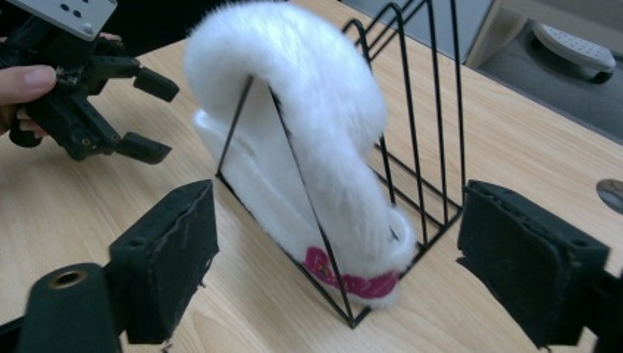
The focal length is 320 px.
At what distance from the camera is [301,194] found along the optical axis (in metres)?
0.21

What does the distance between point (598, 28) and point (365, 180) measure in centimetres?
136.2

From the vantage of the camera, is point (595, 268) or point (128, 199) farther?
point (128, 199)

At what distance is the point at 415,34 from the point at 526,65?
1.886 feet

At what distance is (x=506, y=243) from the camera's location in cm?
7.8

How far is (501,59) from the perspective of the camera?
1.57 metres

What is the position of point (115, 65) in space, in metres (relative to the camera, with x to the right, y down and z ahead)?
(-0.179, -0.101, 0.291)

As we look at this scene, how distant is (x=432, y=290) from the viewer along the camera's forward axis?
262 millimetres

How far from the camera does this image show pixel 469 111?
1.326 feet

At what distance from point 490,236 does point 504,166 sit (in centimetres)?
31.3

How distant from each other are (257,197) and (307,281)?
0.263ft

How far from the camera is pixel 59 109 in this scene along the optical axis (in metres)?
0.24

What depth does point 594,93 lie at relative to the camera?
143.0cm

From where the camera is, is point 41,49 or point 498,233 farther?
point 41,49

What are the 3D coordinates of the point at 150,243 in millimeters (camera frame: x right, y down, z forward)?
(-32, 13, 63)

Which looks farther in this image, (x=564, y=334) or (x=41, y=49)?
(x=41, y=49)

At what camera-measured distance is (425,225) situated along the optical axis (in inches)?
10.95
